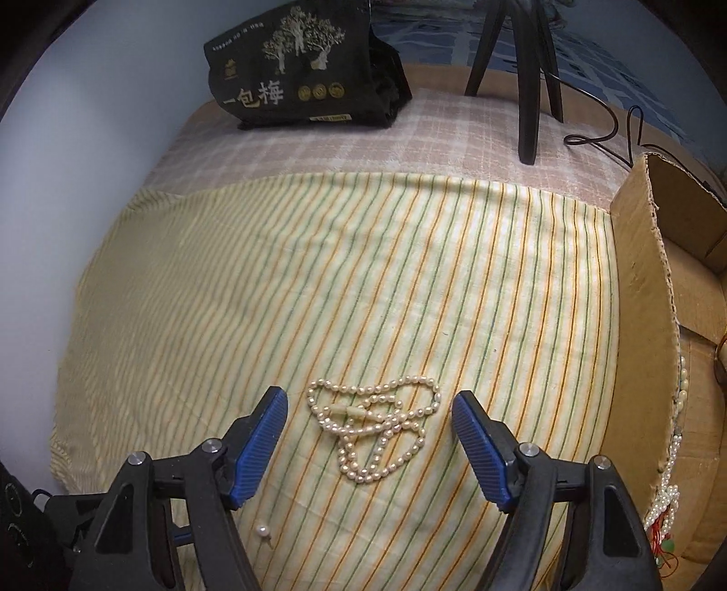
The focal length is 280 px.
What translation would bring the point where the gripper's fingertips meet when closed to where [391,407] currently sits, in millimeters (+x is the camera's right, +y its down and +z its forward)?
(11, 8, 2)

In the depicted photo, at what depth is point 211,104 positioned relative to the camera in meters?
0.356

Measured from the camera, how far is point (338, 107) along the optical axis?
0.208 meters

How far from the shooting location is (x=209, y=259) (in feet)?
0.654

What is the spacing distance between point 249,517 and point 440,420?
0.127 m

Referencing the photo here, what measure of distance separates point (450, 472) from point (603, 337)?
0.113 m

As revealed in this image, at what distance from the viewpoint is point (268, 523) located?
121mm

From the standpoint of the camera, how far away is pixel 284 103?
221mm

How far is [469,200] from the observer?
0.532 feet

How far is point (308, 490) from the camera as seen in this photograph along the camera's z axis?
0.125 meters

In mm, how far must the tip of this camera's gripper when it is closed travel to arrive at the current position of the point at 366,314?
44

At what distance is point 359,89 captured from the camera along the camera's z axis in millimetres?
182

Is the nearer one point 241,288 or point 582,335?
point 582,335

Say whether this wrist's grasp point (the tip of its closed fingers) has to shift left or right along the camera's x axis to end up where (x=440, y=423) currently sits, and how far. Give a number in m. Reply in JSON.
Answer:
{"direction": "right", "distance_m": 0.034}

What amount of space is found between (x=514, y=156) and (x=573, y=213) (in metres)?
0.074

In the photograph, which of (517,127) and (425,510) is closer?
(425,510)

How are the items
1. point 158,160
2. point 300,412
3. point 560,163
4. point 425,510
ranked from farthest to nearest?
point 158,160 > point 560,163 > point 300,412 > point 425,510

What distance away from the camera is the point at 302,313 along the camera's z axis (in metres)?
0.163

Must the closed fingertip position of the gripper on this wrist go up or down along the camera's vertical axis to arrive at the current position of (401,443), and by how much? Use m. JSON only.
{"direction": "down", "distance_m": 0.024}

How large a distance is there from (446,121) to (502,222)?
134 millimetres

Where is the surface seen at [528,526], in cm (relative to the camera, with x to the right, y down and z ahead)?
(3.7, 4.8, 4.2)

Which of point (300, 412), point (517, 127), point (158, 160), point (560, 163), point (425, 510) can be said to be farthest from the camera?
point (158, 160)

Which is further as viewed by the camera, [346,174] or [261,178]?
[261,178]

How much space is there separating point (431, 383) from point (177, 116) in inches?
23.52

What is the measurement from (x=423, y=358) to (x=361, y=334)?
0.117 feet

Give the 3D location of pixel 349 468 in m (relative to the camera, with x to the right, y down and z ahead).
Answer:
(-0.008, 0.075, 0.124)

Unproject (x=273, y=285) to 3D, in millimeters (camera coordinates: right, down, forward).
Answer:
(-61, -20, 175)
